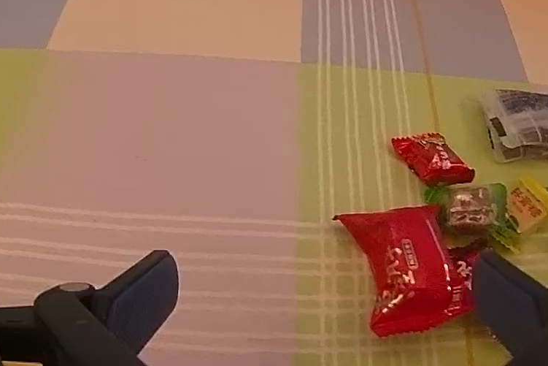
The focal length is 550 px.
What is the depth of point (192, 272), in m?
0.222
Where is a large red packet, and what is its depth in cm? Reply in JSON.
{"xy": [403, 275], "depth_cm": 20.7}
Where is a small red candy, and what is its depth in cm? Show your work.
Position in the image: (431, 158)
Edges: (416, 175), (447, 144)
Apparent span = sqrt((447 - 416)**2 + (175 - 144)**2) = 44 px
Physical span ~ 2.2 cm
Distance from the camera = focal length * physical span / apparent span = 550 * 2.2 / 44 = 27.5 cm
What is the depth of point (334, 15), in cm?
33.4
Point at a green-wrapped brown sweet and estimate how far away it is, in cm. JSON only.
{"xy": [473, 215], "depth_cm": 24.2}
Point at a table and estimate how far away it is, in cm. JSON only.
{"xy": [166, 15], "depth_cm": 30.7}
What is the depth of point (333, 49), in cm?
31.6
